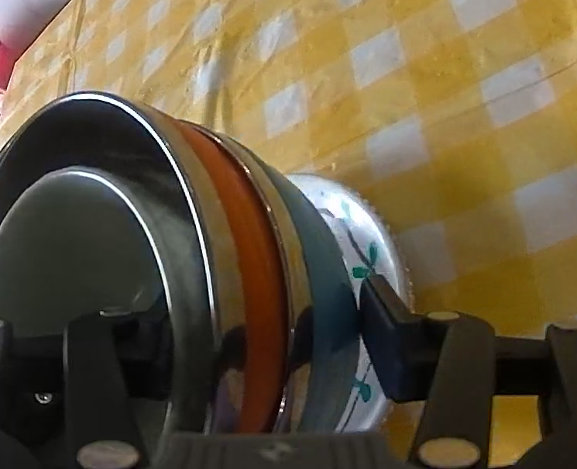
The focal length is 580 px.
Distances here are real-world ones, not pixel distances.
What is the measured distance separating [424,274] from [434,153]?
5.2cm

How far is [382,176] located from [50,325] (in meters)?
0.16

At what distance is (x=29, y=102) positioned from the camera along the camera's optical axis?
59.5 cm

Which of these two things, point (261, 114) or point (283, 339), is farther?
point (261, 114)

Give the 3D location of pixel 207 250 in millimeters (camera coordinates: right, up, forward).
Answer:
(-15, -3, 107)

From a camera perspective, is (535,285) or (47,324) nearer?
(47,324)

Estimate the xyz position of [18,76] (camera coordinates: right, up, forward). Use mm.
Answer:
(-343, 191, 658)

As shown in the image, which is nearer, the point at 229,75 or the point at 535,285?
the point at 535,285

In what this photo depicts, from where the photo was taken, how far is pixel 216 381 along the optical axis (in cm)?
10.4

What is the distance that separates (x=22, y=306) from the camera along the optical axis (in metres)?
0.16

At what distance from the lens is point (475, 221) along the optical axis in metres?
0.22

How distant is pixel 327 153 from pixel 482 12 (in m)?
0.10

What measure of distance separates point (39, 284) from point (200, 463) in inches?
4.61

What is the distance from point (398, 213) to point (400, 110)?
49 millimetres

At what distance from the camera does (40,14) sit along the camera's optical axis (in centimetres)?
173.0

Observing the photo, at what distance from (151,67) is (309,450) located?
1.330ft

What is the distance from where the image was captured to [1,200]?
6.47 inches

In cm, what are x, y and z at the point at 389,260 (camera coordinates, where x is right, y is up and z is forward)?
(3.9, -1.0, 22.1)

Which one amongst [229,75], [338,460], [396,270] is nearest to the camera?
[338,460]

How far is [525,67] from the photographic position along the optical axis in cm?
21.9

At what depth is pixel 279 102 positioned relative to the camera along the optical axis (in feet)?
1.03

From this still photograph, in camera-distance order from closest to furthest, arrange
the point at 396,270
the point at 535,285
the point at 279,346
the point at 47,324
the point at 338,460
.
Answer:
the point at 338,460, the point at 279,346, the point at 47,324, the point at 535,285, the point at 396,270

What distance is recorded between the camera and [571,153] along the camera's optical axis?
20.0 cm
